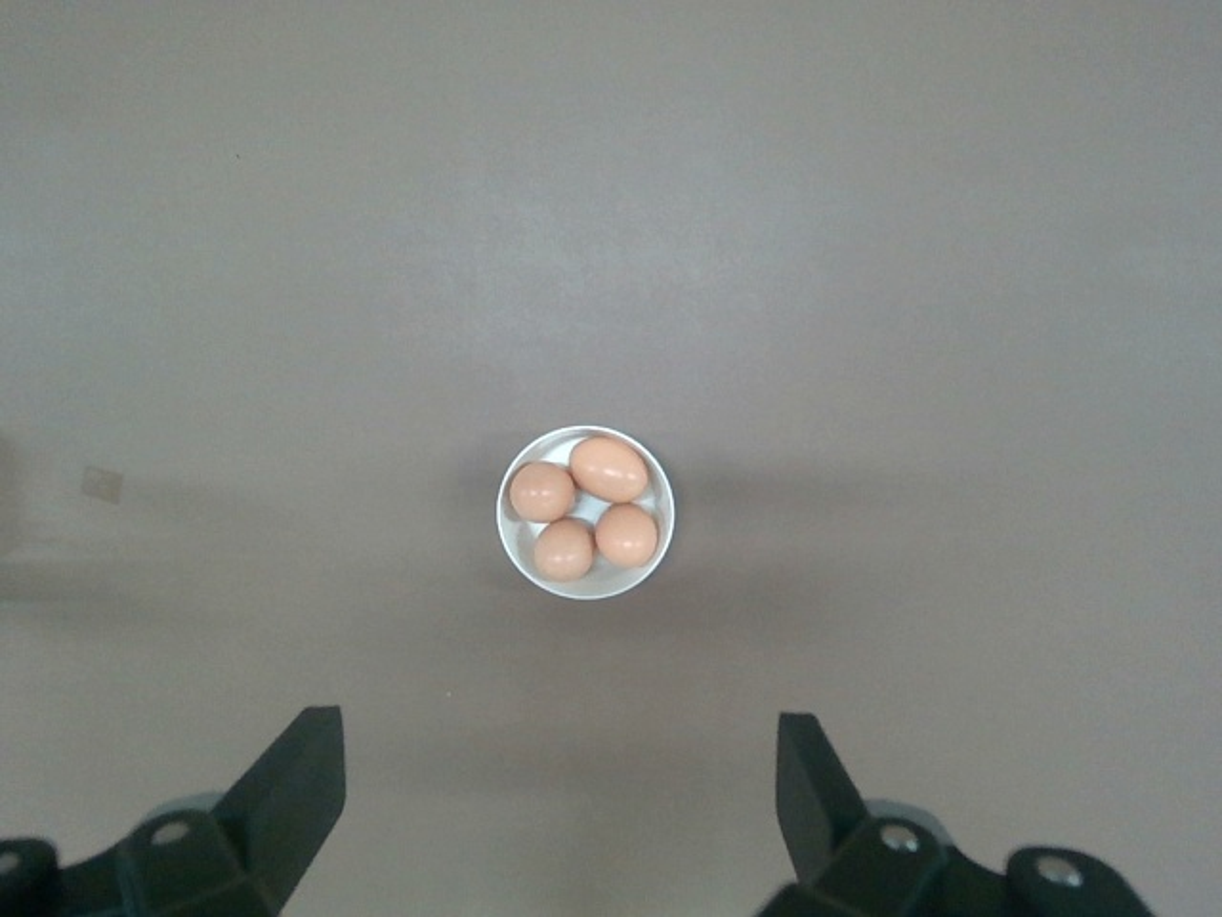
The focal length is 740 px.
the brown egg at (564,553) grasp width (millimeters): 38
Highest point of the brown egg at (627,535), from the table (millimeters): 52
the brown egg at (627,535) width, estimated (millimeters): 42
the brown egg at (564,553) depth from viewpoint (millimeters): 496
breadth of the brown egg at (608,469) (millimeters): 55
